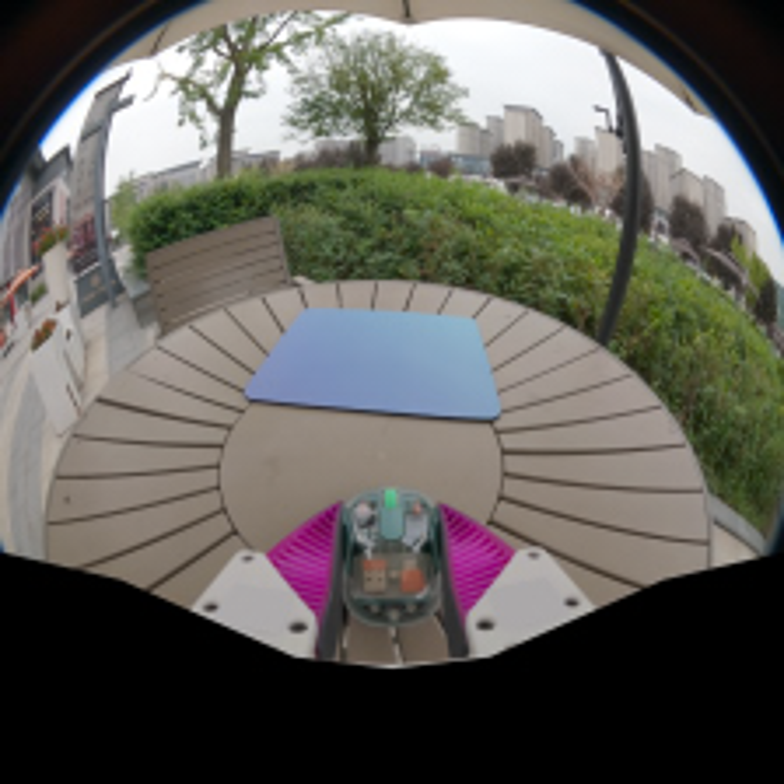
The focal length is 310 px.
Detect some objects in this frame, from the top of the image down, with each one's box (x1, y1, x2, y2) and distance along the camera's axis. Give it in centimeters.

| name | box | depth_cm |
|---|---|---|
| brown slatted chair | [147, 217, 294, 336] | 76.4 |
| blue rectangular mat | [245, 308, 500, 420] | 34.5 |

